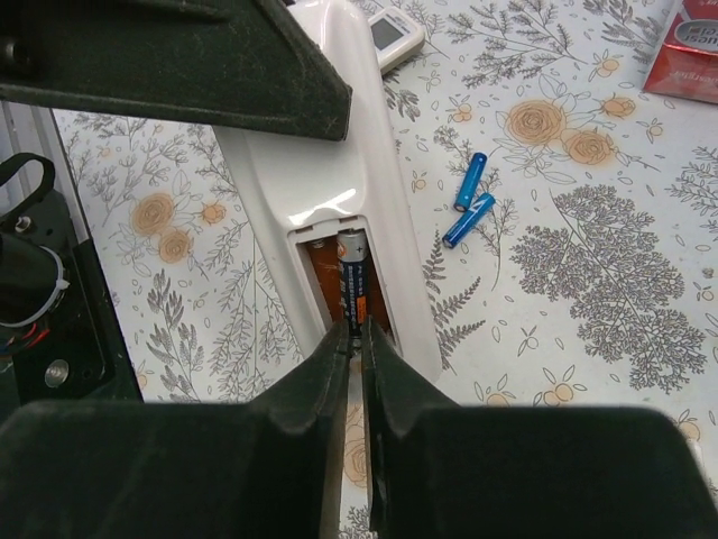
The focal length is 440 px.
Distance of the spot at (201, 33) from the lens?
9.7 cm
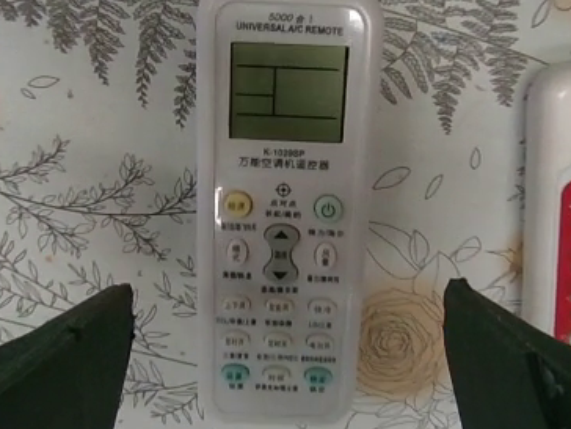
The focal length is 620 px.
Distance of the spot at (410, 343) from the lens?
20.7 cm
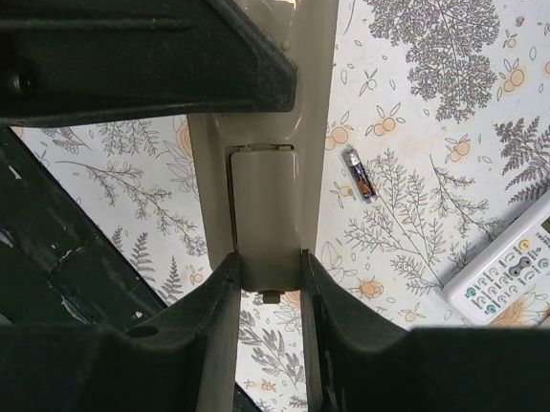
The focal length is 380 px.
Distance of the spot at (394, 329) from the lens?
7.6 cm
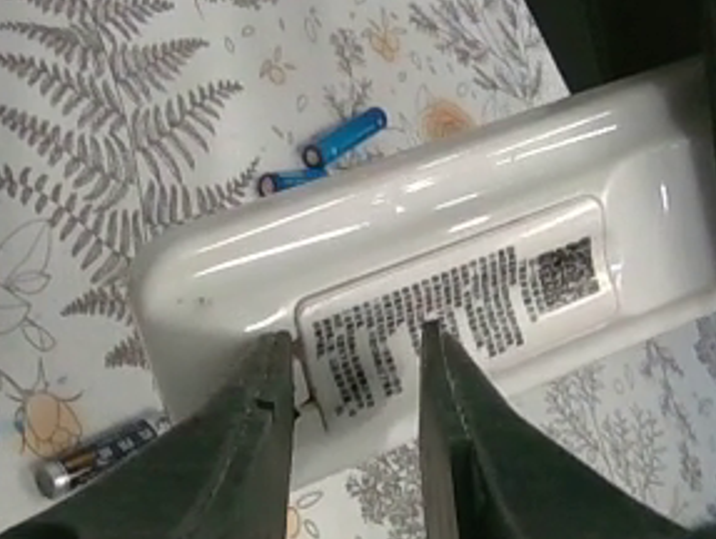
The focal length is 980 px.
Distance of the spot at (220, 455) from the lens?
9.6 cm
